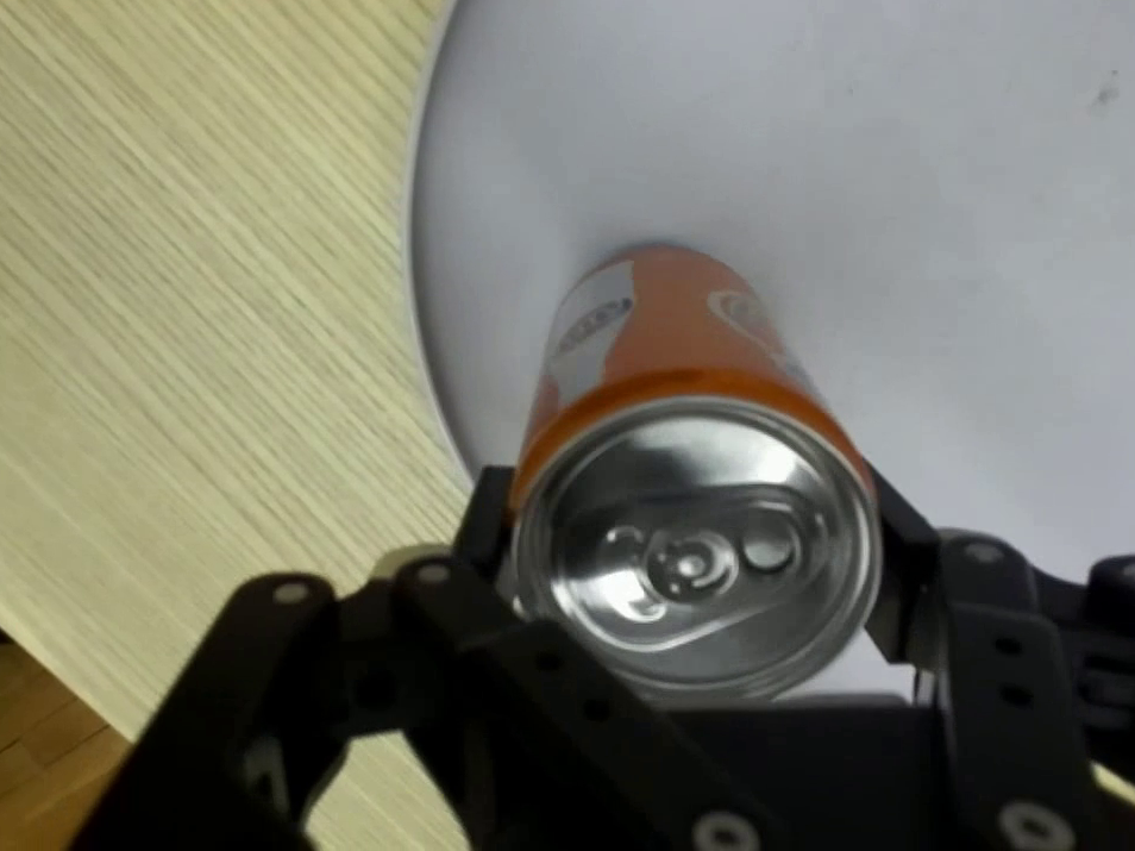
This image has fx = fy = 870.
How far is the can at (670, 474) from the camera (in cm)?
13.3
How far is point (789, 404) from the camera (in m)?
0.13
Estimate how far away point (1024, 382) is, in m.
0.21
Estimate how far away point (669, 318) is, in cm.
16.0
